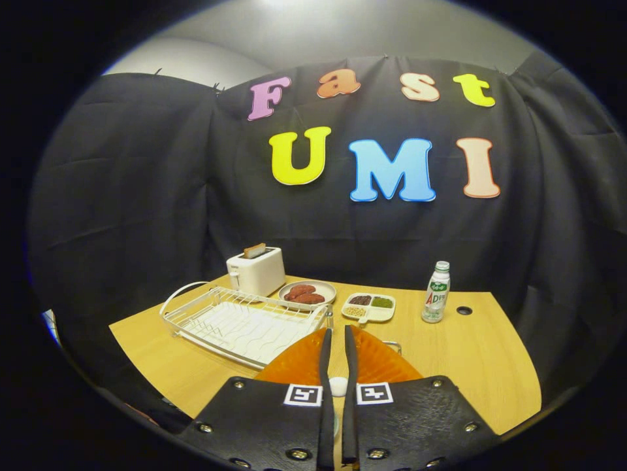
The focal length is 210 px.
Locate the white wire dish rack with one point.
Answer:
(244, 324)

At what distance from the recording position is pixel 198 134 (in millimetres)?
919

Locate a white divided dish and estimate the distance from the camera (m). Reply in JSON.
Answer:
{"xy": [369, 307], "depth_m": 0.597}

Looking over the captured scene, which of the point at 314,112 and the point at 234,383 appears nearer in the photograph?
the point at 234,383

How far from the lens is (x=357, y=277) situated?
0.887 m

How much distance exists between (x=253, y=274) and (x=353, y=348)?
0.599 meters

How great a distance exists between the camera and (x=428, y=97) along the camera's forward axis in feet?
2.089

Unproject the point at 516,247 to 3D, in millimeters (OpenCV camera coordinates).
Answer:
(820, 46, 579)

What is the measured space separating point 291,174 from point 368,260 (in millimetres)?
538

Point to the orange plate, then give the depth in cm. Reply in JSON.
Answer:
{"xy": [299, 363], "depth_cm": 8.9}

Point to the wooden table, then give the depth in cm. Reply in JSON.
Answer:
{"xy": [479, 360], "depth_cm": 27.9}

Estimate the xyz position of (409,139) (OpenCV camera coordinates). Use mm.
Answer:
(367, -448, 716)

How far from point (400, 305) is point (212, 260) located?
1.007 meters

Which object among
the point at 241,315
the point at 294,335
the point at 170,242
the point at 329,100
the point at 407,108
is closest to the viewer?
the point at 294,335

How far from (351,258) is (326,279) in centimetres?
16.2

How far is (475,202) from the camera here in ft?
2.147

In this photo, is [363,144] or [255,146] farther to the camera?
[255,146]

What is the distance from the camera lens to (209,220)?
1.087 meters

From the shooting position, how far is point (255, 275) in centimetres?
66.2

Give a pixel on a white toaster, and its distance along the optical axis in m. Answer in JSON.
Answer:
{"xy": [255, 270], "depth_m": 0.664}

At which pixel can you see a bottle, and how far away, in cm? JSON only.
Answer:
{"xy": [436, 292], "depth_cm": 46.2}

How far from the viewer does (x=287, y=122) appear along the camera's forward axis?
87.8 centimetres

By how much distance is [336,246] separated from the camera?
898 millimetres
